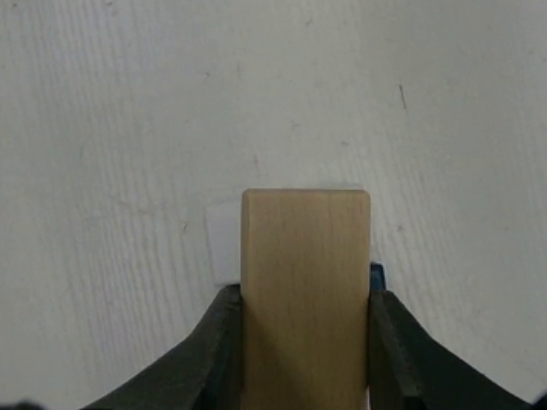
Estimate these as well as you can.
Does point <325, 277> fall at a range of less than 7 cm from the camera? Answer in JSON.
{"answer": false}
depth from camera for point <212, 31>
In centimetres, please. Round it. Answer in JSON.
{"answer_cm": 23}
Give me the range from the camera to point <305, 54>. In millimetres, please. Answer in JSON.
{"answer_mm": 233}
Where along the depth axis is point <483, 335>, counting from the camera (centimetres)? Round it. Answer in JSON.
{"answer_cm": 23}
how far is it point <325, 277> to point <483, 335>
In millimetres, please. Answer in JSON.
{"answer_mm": 120}
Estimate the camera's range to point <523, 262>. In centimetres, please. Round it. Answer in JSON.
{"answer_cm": 23}
